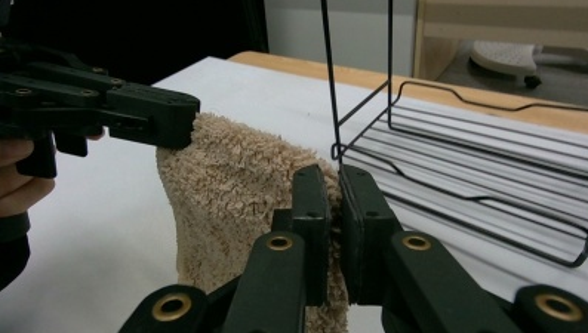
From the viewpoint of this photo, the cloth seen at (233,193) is 14.6 cm away.
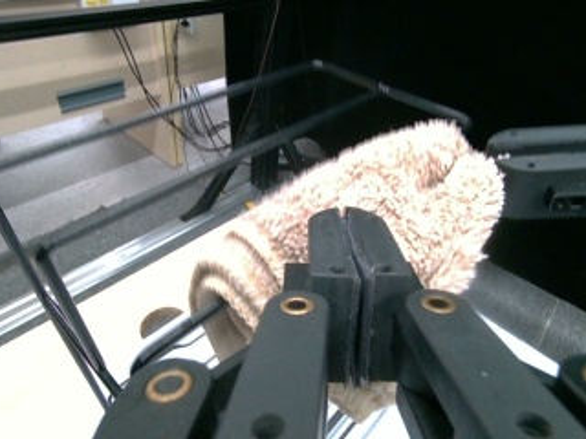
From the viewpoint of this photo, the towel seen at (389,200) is 11.7 cm away.
